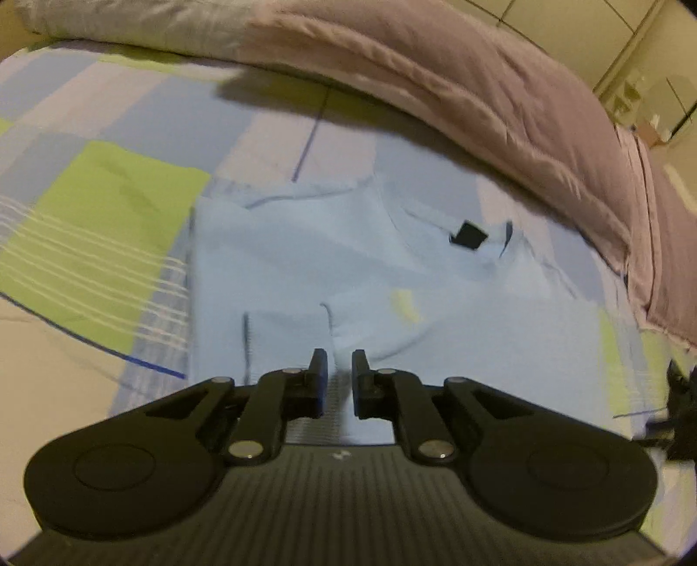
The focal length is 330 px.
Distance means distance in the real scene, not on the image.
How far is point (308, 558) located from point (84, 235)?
0.248m

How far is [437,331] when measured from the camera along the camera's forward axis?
250 mm

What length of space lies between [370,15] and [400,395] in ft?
1.211

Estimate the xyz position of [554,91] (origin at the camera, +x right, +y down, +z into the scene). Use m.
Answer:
(0.349, -0.319, 0.374)

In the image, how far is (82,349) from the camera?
0.497 ft

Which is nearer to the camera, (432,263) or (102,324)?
(102,324)

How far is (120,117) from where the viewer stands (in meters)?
0.248

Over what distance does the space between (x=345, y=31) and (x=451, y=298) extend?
0.956 feet

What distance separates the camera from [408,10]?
0.900ft

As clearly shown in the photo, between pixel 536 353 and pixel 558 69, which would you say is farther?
pixel 558 69

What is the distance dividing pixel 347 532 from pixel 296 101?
1.339 ft

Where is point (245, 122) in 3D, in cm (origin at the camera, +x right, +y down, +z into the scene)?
(-10.0, -17.3, 30.3)

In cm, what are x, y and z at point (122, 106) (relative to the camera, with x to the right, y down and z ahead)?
(-23.7, -19.7, 25.6)

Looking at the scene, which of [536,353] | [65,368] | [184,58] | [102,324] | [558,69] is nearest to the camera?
[65,368]

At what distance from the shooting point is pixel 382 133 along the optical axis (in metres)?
0.369

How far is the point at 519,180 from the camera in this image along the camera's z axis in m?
0.411

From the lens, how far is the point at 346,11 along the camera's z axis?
0.257m

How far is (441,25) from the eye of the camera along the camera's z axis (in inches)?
11.41

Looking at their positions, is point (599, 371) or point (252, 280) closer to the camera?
point (252, 280)

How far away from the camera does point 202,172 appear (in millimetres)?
252

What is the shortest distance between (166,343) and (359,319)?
0.127 meters

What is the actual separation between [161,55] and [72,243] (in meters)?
0.331

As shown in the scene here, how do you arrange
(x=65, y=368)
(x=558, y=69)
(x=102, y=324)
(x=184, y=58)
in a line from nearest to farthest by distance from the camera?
(x=65, y=368) → (x=102, y=324) → (x=184, y=58) → (x=558, y=69)
